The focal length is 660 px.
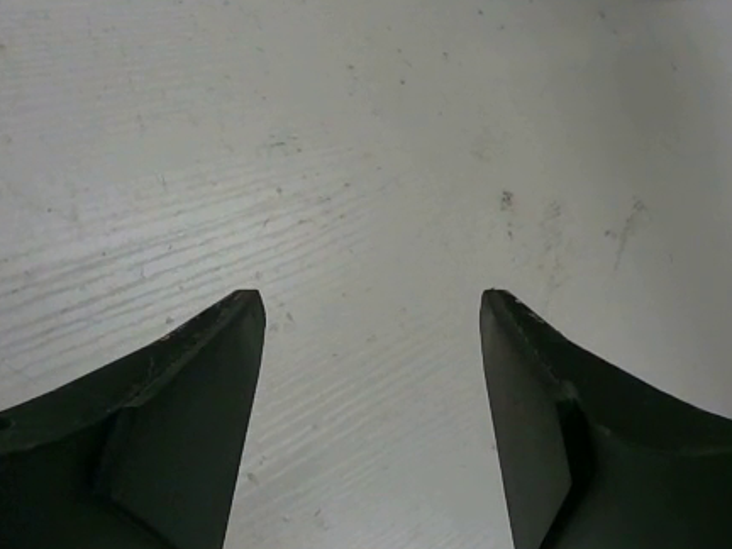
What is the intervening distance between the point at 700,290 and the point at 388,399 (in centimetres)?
21.9

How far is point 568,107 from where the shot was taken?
36.1cm

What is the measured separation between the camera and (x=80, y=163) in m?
0.228

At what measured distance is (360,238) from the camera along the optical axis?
274 millimetres

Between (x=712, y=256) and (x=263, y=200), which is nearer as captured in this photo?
(x=263, y=200)

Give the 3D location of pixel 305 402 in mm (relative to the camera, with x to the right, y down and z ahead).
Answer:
(-22, 46, 245)

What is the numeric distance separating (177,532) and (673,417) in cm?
7.0

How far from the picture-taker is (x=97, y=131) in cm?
23.4

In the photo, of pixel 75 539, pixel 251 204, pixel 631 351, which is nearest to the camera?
pixel 75 539

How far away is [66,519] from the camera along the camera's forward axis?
66 mm

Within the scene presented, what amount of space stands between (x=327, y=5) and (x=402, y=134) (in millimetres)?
69

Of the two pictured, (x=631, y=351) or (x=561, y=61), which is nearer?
(x=631, y=351)

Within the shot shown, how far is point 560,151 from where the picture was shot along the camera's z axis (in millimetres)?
347

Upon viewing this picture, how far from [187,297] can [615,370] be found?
0.561 feet

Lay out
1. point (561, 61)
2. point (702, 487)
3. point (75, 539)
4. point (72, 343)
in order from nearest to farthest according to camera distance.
1. point (702, 487)
2. point (75, 539)
3. point (72, 343)
4. point (561, 61)

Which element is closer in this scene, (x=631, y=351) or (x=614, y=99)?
(x=631, y=351)

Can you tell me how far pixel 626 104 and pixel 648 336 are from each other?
0.143 m

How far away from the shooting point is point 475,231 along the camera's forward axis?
1.000ft

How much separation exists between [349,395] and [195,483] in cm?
14.9

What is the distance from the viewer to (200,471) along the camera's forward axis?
109mm

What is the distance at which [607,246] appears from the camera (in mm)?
345

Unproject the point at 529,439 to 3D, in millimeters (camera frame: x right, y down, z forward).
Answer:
(25, 25, 100)

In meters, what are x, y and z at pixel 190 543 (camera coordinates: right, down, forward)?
(-0.027, 0.041, 0.105)
